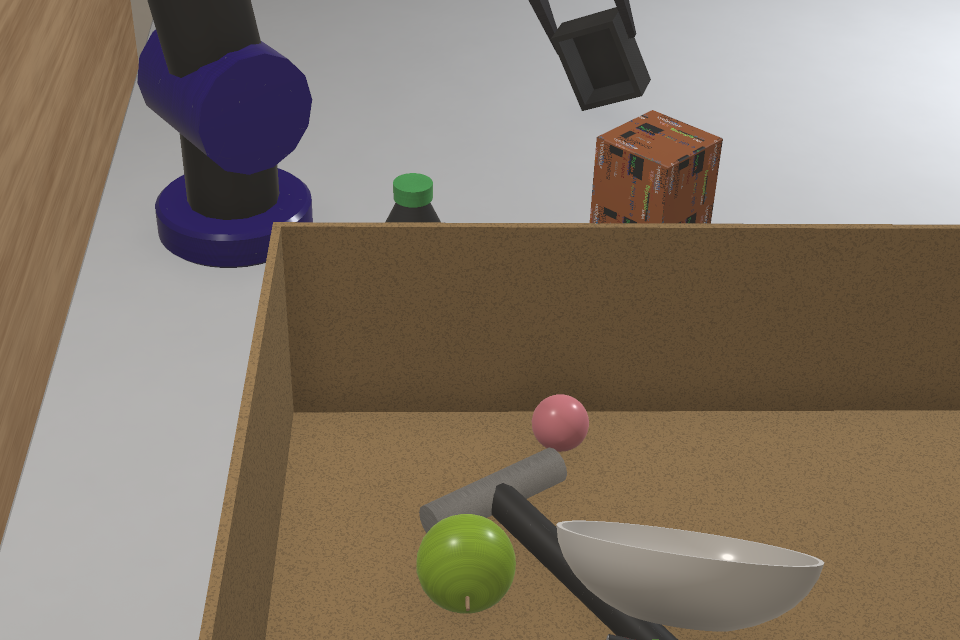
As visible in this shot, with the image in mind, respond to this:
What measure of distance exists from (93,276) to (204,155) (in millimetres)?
148

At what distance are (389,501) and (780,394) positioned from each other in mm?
320

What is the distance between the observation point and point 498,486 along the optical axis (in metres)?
0.93

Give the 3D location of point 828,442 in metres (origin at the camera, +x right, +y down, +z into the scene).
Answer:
(0.267, 0.094, 1.018)

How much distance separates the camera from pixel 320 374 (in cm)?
101.2

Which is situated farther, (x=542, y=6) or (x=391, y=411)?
(x=542, y=6)

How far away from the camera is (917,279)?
0.98 meters

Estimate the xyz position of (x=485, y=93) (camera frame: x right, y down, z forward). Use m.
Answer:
(0.006, -0.259, 1.523)

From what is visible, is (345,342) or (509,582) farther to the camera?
(345,342)

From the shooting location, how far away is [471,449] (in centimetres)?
100.0

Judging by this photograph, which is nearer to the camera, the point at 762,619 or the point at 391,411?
the point at 762,619

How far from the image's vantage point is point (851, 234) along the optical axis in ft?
3.14

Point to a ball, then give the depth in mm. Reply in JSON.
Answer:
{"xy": [560, 422], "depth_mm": 974}

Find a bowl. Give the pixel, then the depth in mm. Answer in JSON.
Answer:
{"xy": [685, 577], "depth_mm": 737}

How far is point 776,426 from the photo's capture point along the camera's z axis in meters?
1.03

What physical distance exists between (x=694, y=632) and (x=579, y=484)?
155mm

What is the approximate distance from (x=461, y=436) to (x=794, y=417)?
262mm

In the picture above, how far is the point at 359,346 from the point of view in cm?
99.8

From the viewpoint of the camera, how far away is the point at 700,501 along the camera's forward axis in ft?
3.15
